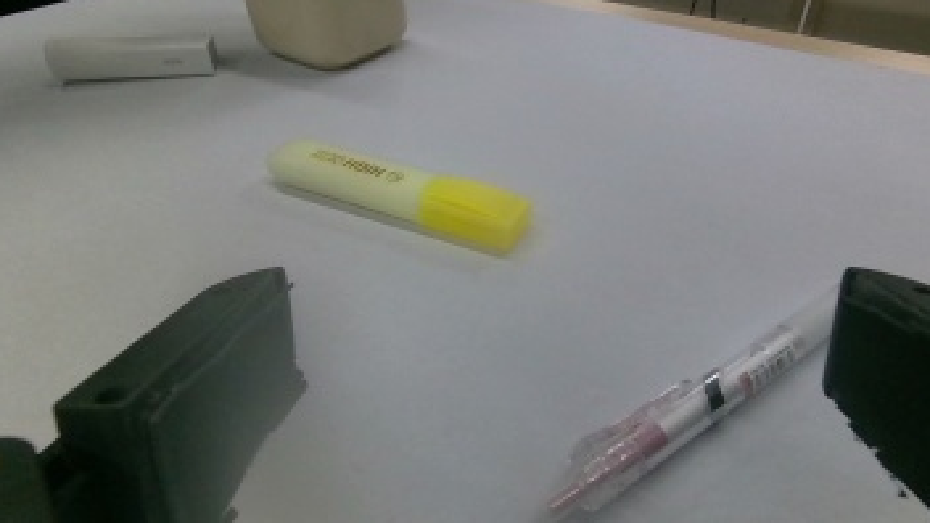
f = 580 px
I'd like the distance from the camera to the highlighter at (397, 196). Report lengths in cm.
Approximately 23.1 centimeters.
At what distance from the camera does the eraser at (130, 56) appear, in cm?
Approximately 34.0 centimeters.
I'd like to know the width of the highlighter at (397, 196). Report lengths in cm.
Approximately 2.3 centimeters.
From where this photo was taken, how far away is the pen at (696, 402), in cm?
Approximately 15.9 centimeters.
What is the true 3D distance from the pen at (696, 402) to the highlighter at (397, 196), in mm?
Approximately 136 millimeters.
